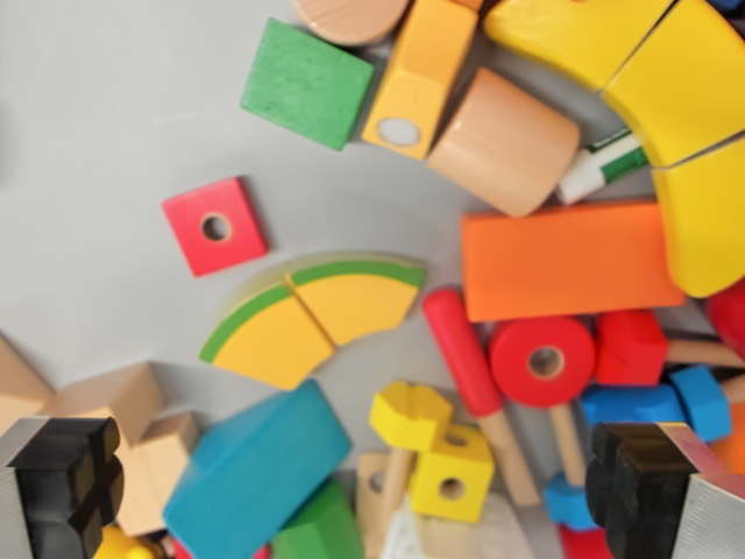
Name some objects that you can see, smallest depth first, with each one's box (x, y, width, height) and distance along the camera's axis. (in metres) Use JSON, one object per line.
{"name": "yellow curved block", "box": [362, 0, 115, 160], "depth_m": 0.197}
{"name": "yellow curved block", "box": [603, 0, 142, 167], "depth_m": 0.212}
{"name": "green block", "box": [241, 19, 133, 131], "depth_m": 0.216}
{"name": "yellow curved block", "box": [484, 0, 189, 91], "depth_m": 0.217}
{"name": "yellow curved block", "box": [653, 139, 92, 158], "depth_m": 0.219}
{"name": "green white marker", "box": [556, 128, 92, 77], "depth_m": 0.241}
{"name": "orange rectangular block", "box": [462, 201, 222, 120], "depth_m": 0.249}
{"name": "red square block", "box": [596, 311, 72, 74], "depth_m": 0.250}
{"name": "teal block", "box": [164, 381, 188, 178], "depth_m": 0.252}
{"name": "orange wooden block", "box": [40, 362, 123, 90], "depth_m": 0.254}
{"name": "yellow curved block", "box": [200, 285, 134, 105], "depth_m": 0.254}
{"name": "yellow curved block", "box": [288, 261, 138, 85], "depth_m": 0.257}
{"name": "yellow curved block", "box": [369, 381, 84, 71], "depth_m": 0.259}
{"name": "red square block", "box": [162, 178, 106, 98], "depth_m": 0.262}
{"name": "orange wooden block", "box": [0, 337, 51, 99], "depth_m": 0.264}
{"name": "green block", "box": [271, 480, 93, 79], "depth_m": 0.268}
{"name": "yellow cube with holes", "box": [410, 425, 85, 98], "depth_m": 0.280}
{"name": "wooden cylinder", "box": [549, 404, 38, 83], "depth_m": 0.282}

